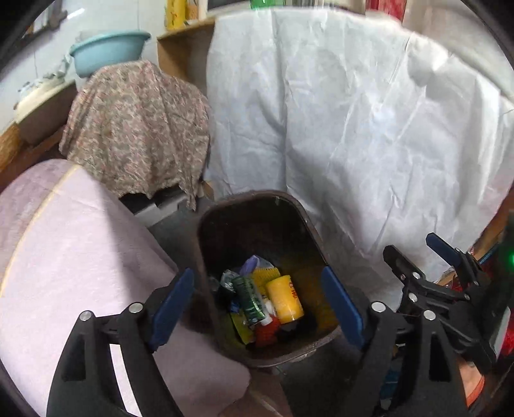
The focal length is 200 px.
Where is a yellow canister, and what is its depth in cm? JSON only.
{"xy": [285, 299], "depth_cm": 44.2}
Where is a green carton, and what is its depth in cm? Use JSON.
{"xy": [249, 299], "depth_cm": 42.5}
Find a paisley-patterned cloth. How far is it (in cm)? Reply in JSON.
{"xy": [137, 124], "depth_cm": 53.2}
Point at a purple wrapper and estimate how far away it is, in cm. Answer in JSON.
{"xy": [252, 264], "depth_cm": 53.9}
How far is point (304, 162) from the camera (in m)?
0.343
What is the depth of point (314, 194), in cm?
38.8
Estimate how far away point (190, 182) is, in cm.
88.6
